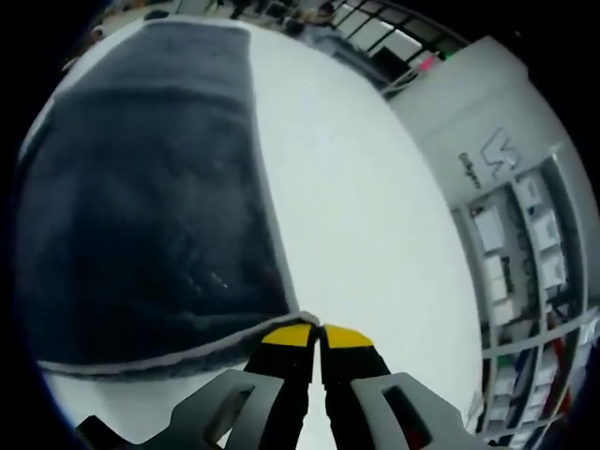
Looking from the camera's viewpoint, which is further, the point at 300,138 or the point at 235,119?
the point at 300,138

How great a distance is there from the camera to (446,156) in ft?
6.120

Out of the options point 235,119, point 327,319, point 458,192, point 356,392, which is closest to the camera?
point 356,392

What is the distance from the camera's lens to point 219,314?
4.74 inches

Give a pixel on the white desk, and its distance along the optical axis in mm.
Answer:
(366, 216), 264 mm

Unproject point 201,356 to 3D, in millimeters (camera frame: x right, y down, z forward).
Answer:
(-72, 80, 96)

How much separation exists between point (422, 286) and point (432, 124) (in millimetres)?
2509

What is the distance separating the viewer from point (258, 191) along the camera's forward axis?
17.7 cm

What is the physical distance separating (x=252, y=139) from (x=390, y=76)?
9.854 ft

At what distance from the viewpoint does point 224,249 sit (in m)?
0.140

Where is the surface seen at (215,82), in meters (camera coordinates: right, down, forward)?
(-0.138, -0.216, 0.195)

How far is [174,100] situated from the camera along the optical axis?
0.150m

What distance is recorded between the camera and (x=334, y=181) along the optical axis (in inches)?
9.89

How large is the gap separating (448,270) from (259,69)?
0.611m

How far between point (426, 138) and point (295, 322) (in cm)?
268.0

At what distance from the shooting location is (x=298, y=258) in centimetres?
17.8

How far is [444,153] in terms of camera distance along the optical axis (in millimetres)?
1874

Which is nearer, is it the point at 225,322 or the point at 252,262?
the point at 225,322
